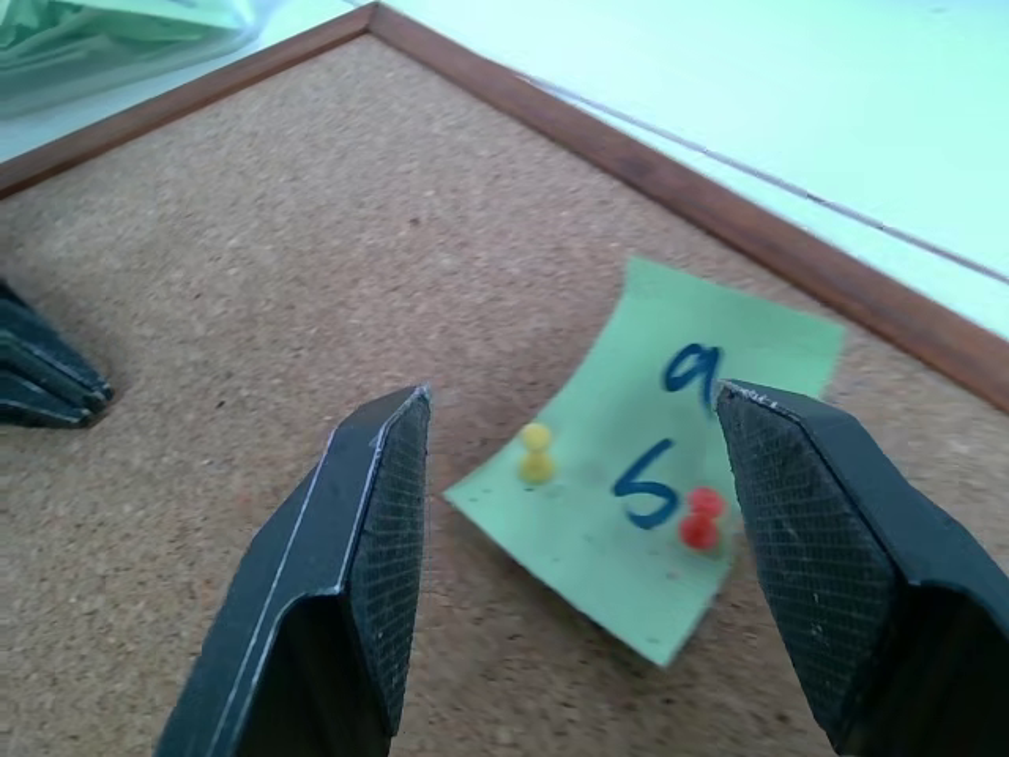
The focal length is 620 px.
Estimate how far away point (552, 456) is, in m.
0.139
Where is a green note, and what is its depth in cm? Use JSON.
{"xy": [632, 421], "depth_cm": 14.2}
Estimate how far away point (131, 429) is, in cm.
15.3
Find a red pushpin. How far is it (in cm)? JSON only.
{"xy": [705, 500], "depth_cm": 12.7}
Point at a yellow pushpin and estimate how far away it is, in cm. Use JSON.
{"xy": [538, 464], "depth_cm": 13.5}
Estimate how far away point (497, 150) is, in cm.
21.0
